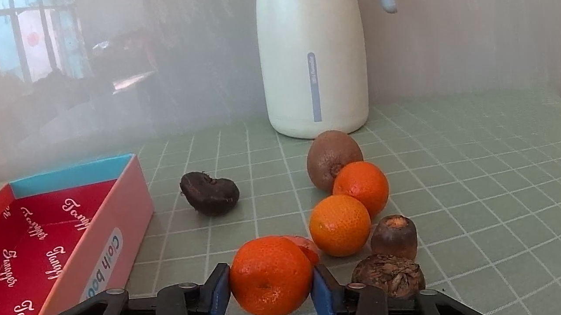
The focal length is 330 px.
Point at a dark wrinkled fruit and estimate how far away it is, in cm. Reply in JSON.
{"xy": [209, 193], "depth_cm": 25.1}
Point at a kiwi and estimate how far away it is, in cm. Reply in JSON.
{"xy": [333, 159], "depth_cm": 24.4}
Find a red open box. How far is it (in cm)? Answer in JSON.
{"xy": [22, 241], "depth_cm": 26.3}
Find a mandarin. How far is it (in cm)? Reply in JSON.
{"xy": [271, 276], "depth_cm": 12.1}
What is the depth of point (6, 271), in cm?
22.3
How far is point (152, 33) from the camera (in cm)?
40.3
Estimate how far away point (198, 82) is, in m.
0.44
